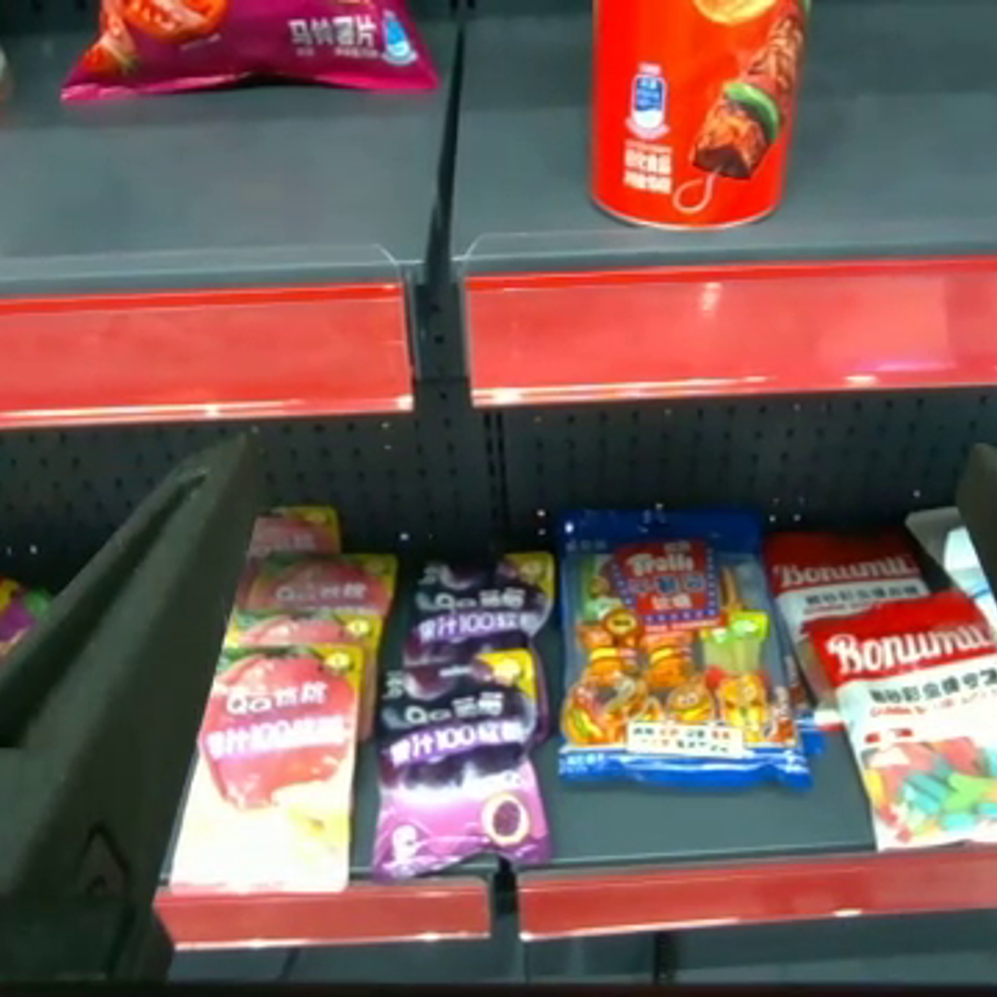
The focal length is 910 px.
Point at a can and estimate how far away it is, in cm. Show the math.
Pixel: (693, 56)
Edges: (594, 111), (794, 116)
Size in pixels = sqrt((794 - 594)**2 + (116 - 111)**2) = 200 px
Real size ~ 6.2 cm
Depth = focal length * real size / size in pixels = 910 * 6.2 / 200 = 28.2 cm
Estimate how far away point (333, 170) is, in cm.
34.0
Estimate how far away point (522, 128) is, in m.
0.366
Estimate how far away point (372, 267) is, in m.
0.275
